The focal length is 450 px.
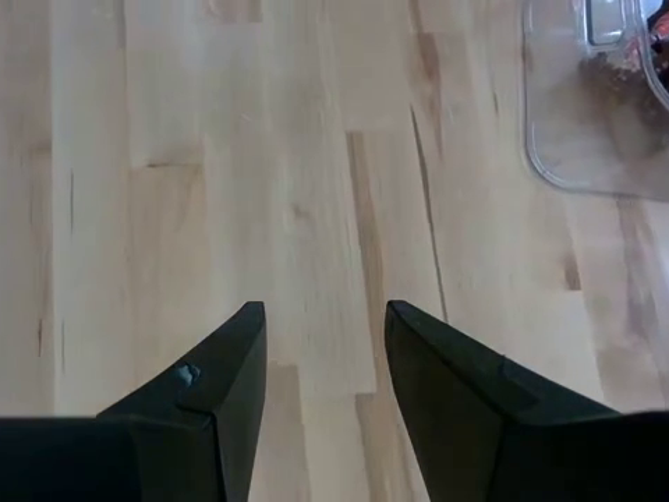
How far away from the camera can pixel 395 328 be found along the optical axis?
102 mm

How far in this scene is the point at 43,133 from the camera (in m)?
0.256

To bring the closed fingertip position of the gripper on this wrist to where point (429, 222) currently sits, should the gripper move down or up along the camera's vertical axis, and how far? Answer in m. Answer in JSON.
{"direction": "up", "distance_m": 0.035}

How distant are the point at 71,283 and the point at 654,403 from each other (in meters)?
0.343

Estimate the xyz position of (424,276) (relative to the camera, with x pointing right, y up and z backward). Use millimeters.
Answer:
(52, -15, -274)

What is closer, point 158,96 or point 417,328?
point 417,328

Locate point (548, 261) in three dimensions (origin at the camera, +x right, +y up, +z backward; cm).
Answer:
(12.8, -0.6, -28.6)

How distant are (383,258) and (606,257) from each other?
13.9 cm

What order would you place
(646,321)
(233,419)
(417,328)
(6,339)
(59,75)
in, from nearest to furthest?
(233,419) < (417,328) < (6,339) < (59,75) < (646,321)

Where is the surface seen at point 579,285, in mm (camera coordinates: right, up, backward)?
(146, -20, -286)

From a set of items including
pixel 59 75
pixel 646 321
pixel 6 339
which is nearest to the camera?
pixel 6 339

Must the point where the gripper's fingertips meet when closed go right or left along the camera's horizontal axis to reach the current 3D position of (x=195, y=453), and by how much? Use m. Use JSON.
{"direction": "left", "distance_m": 0.017}

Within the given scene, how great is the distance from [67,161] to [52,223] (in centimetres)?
3.9

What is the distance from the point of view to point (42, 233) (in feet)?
0.810

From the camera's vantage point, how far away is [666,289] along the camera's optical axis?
11.53 inches

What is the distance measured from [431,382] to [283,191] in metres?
0.203

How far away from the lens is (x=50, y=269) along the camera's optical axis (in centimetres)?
24.5

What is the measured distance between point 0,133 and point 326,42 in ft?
0.681

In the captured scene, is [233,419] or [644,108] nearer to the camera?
[233,419]

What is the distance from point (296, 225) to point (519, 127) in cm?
15.6

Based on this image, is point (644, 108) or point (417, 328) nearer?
point (417, 328)

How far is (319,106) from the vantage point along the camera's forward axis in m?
0.283

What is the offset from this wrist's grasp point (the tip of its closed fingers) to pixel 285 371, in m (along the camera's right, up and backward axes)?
(-0.029, -0.049, -0.144)

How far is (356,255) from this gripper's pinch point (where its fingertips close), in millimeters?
162

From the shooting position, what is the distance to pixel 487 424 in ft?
0.215

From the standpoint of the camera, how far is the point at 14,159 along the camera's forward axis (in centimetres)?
25.1

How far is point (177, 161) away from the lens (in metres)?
0.265
